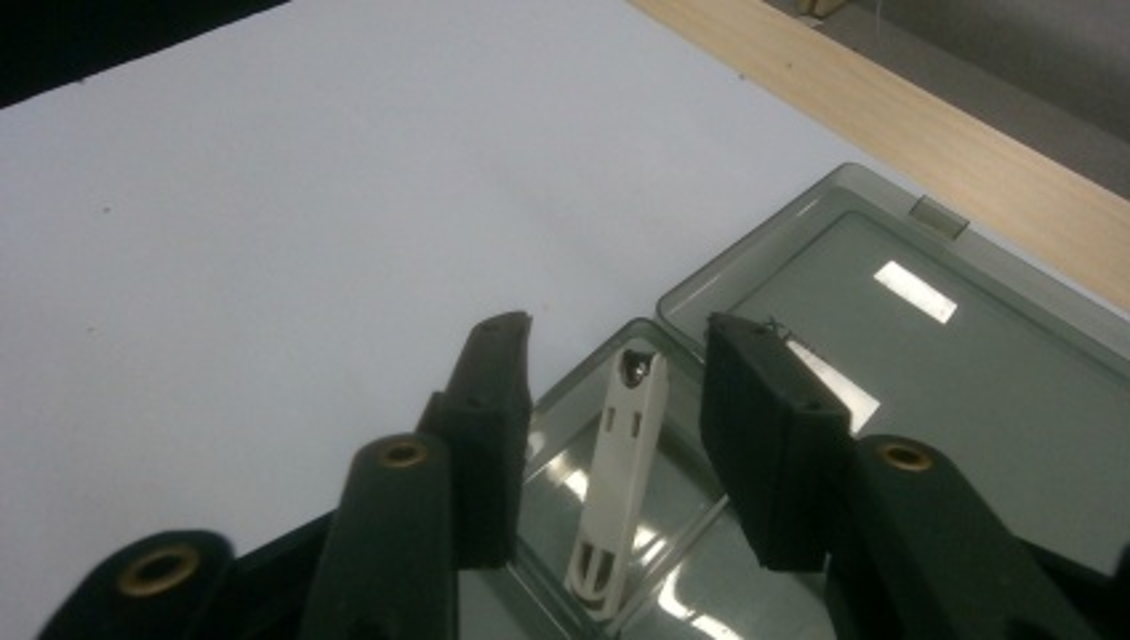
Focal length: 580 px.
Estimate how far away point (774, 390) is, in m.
0.077
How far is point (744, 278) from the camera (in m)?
0.206
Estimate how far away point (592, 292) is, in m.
0.214
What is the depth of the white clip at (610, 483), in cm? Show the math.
Real size: about 1.4 cm
Edge pixels: (591, 479), (643, 490)
Size in the image = sqrt((643 - 591)^2 + (490 - 479)^2) = 53 px
Distance = focal length * real size / size in the image = 580 * 1.4 / 53 = 15.3 cm
